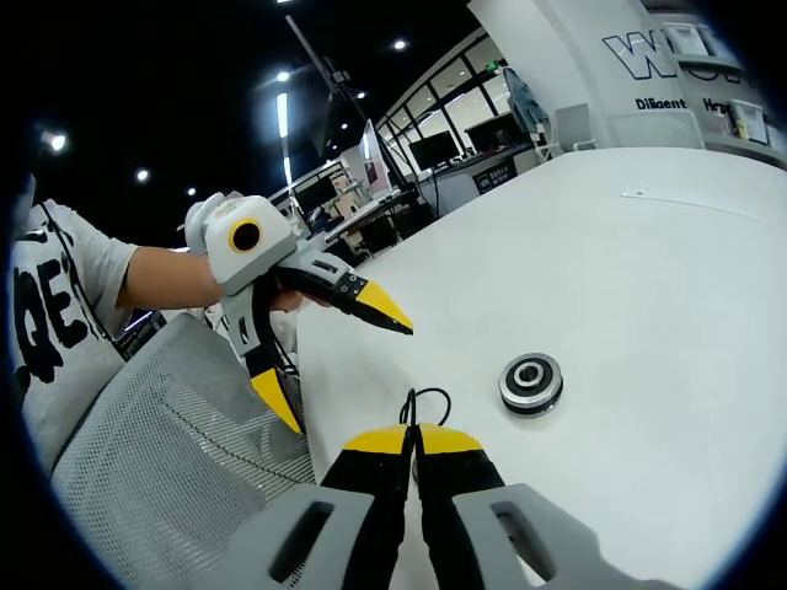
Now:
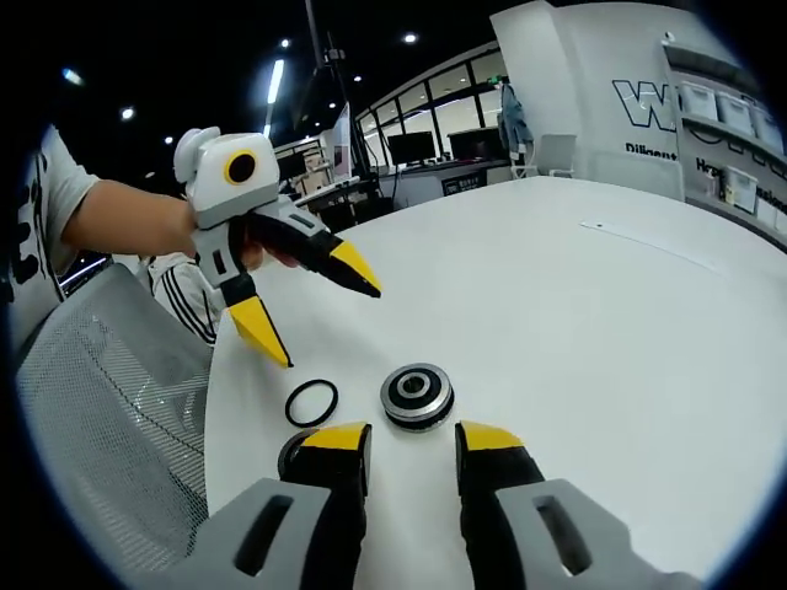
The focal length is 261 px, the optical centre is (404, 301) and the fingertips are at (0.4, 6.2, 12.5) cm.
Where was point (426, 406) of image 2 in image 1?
[540, 392]
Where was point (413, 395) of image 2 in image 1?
[529, 383]
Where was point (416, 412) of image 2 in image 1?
[531, 399]
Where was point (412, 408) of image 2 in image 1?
[528, 395]
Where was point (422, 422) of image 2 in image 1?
[538, 407]
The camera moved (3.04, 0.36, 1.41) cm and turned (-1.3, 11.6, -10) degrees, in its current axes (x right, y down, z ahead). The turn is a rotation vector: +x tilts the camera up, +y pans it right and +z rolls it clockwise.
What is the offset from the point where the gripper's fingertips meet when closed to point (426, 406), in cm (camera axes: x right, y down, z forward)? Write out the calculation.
Same point in image 1: (540, 392)
Lens distortion: too large to triangulate
Estimated depth ≈ 13.3 cm
Right of the camera ≈ 1.2 cm
Down from the camera ≈ 5.7 cm
From the fingertips = (right, down, depth) - fingertips = (1.2, 5.7, 13.3) - (0.4, 6.2, 12.5) = (0.8, -0.5, 0.8) cm
Between the fingers? maybe
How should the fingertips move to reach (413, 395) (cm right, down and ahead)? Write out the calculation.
Same point in image 1: (529, 383)
Lens distortion: too large to triangulate
Estimated depth ≈ 13.8 cm
Right of the camera ≈ 0.5 cm
Down from the camera ≈ 5.2 cm
From the fingertips = (right, down, depth) - fingertips = (0.5, 5.2, 13.8) - (0.4, 6.2, 12.5) = (0.1, -1.0, 1.3) cm
Between the fingers? maybe
